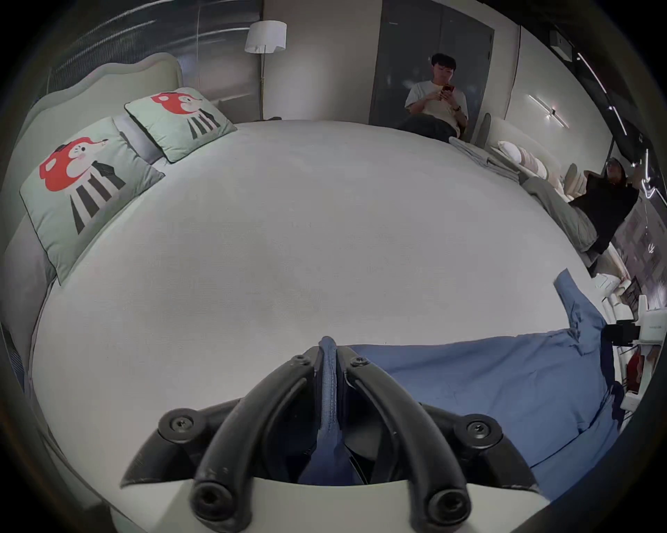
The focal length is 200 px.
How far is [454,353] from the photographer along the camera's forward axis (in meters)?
0.15

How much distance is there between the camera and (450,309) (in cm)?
18.5

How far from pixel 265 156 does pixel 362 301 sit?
45.4 centimetres

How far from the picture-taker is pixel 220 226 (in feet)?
0.82

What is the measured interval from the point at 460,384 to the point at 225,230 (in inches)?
12.71

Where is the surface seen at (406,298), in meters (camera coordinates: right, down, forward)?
(0.075, 0.033, 0.193)

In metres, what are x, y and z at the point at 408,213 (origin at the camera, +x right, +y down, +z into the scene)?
(0.120, -0.085, 0.295)

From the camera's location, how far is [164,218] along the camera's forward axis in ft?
0.87

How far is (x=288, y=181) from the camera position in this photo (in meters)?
0.34

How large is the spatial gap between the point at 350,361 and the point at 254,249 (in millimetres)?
184

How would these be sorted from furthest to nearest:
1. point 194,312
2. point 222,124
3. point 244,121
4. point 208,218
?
1. point 244,121
2. point 222,124
3. point 208,218
4. point 194,312

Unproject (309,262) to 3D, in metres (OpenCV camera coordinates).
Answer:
(-0.027, -0.005, 0.217)

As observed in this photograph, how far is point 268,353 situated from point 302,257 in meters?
0.11

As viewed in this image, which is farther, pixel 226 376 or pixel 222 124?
pixel 222 124

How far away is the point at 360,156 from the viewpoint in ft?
1.52

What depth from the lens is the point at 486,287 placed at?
0.21m

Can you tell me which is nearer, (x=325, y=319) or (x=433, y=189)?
(x=325, y=319)

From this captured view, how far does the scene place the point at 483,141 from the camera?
174.6 centimetres

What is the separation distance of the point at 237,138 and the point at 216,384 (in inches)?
32.10

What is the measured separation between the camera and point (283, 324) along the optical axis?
16.8 cm

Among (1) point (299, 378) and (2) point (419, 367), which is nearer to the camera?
(1) point (299, 378)

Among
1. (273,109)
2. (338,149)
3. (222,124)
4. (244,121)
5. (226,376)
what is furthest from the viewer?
(273,109)

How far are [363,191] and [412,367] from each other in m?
0.29
